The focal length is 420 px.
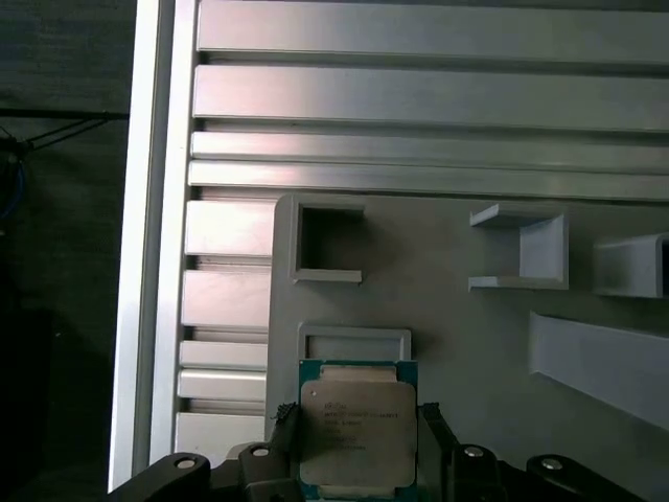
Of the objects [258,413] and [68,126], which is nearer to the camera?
[258,413]

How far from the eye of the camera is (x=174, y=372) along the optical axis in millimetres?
232

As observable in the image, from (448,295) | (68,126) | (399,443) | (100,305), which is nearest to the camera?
(399,443)

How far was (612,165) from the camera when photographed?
0.768ft

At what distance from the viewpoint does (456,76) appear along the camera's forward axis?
0.238 metres

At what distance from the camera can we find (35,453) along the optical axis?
104.1 cm

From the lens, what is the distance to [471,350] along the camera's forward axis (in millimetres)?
223

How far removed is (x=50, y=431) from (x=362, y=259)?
120.6 cm

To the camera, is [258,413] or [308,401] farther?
[258,413]

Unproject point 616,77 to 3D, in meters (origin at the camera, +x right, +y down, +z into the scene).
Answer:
(0.164, -0.102, 0.237)

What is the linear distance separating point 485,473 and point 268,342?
0.143 m

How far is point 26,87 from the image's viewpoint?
1133 millimetres

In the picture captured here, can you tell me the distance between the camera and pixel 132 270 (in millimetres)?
234

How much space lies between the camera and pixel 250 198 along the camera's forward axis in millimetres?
239

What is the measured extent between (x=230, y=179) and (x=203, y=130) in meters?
0.035

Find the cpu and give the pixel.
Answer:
(358, 429)

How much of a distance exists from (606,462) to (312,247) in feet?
0.639

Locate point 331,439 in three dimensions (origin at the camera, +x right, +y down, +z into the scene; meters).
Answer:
(0.000, 0.067, 0.150)
